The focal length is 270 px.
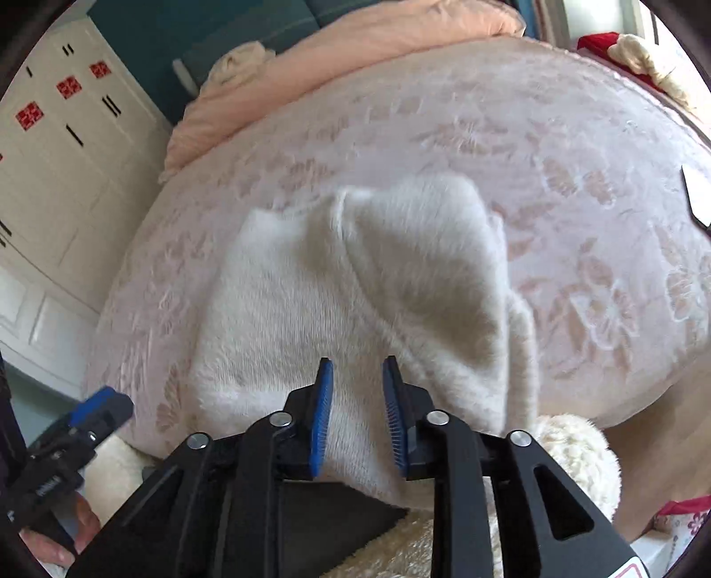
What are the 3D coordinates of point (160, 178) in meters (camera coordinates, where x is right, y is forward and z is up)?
(-0.882, 0.909, 0.537)

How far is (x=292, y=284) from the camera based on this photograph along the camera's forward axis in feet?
0.64

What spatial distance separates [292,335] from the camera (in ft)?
0.58

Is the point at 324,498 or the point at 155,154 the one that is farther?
the point at 155,154

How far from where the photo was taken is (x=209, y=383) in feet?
0.55

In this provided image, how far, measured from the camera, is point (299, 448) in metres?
0.07

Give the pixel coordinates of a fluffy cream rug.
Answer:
(573, 454)

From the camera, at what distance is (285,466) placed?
0.06m

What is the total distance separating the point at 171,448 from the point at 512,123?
680 millimetres

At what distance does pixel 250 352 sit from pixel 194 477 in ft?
0.43

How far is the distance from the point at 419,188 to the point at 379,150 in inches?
9.44

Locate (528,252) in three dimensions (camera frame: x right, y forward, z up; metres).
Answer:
(0.151, 0.208, 0.041)

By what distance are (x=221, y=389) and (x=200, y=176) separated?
785 mm

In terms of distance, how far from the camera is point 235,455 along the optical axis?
2.57 inches

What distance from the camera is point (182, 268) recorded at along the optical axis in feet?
1.40

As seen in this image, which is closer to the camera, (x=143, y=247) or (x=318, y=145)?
(x=318, y=145)

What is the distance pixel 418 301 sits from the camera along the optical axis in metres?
0.16

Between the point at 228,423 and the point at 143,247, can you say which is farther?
the point at 143,247
